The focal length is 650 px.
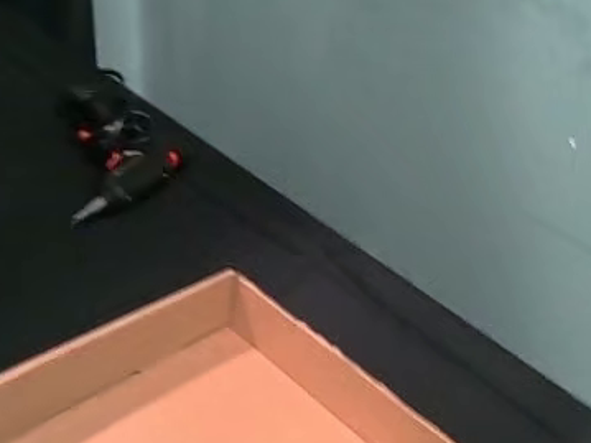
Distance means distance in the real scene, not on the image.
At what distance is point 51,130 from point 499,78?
42.7cm

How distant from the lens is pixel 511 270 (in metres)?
0.710

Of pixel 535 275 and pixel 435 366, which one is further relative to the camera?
pixel 535 275

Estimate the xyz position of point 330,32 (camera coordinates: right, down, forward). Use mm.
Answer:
(42, -227, 804)

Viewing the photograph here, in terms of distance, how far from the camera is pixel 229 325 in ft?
1.284

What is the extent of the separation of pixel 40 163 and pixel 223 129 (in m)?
0.524

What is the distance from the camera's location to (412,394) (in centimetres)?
37.5

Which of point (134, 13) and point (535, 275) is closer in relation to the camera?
point (535, 275)

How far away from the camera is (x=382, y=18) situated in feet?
2.441

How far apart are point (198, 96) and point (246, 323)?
2.340ft

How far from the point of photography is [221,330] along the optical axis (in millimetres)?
388

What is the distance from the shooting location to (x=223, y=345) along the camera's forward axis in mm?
378

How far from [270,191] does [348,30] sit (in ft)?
1.091

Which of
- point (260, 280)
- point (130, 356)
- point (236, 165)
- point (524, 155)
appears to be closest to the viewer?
point (130, 356)

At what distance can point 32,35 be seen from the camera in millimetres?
705

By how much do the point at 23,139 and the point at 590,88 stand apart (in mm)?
496

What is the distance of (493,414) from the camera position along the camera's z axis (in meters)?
0.371

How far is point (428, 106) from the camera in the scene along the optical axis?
2.391 feet

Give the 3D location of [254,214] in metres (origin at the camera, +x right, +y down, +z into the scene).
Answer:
(-0.031, -0.004, 0.500)

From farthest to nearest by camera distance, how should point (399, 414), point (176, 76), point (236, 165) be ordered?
point (176, 76)
point (236, 165)
point (399, 414)

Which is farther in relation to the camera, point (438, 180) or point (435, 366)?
point (438, 180)

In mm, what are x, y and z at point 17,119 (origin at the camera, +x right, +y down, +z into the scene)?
(-234, -85, 556)

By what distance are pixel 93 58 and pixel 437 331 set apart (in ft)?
2.661
